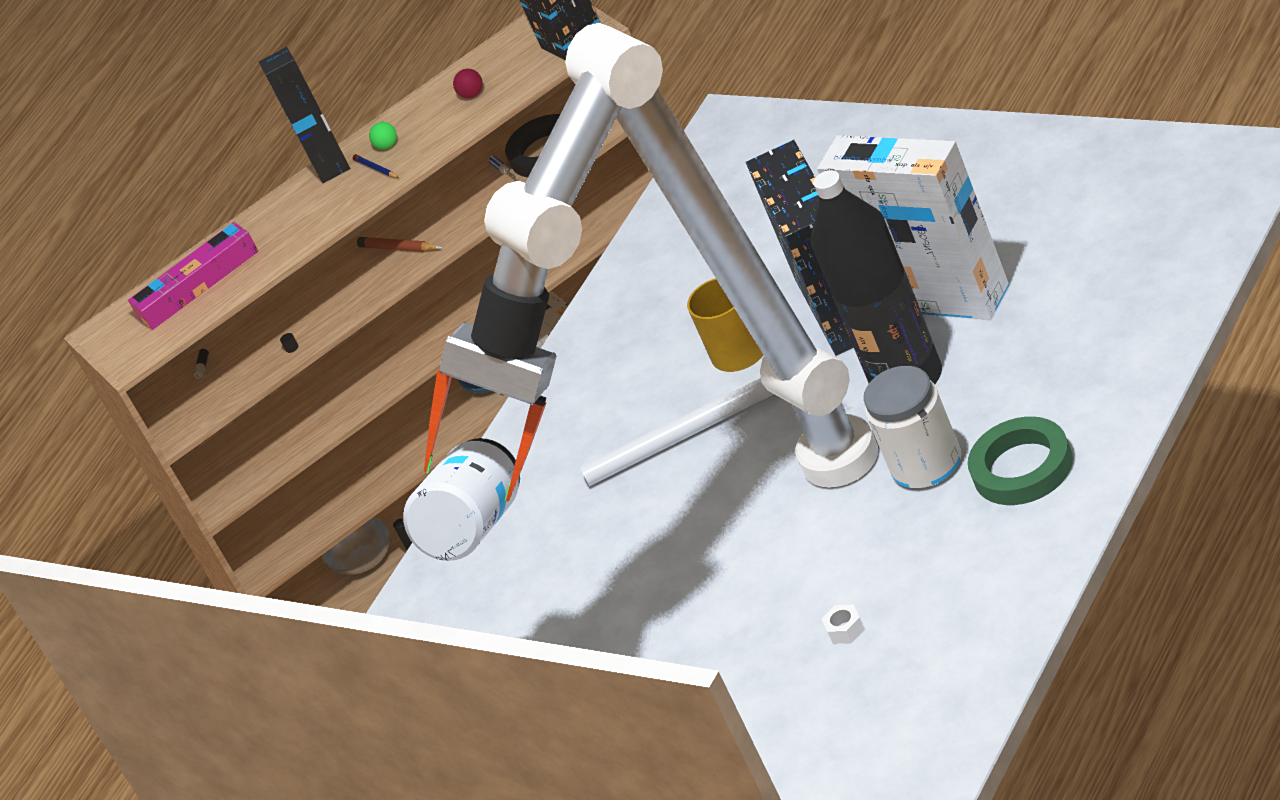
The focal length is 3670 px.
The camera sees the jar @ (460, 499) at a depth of 382 cm.
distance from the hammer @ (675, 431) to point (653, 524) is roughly 13 cm
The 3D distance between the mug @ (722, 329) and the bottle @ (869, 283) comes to 27 cm.
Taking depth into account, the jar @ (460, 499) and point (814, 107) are 112 cm apart.
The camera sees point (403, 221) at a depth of 537 cm.
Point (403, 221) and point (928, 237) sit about 130 cm from each other.
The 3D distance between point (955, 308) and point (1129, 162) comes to 30 cm.
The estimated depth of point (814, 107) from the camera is 474 cm.
